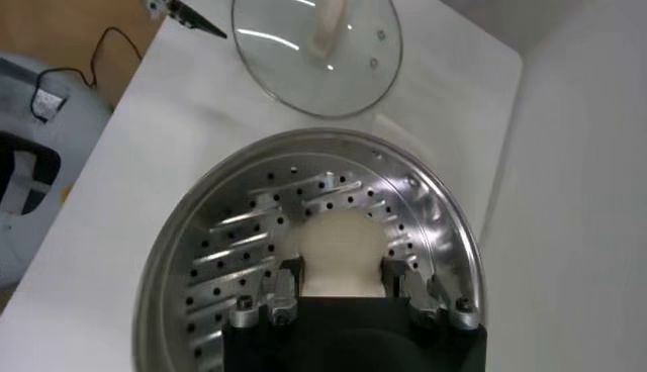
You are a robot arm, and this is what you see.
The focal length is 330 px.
At what distance from the camera does pixel (471, 133) appear? Tell me briefly. 59 cm or so.
How long would a straight line from pixel (471, 133) to pixel (259, 188) be? Tell me briefly. Estimated: 43 cm.
Is pixel (533, 219) in excess of 80 cm from the lens? Reply YES or NO. NO
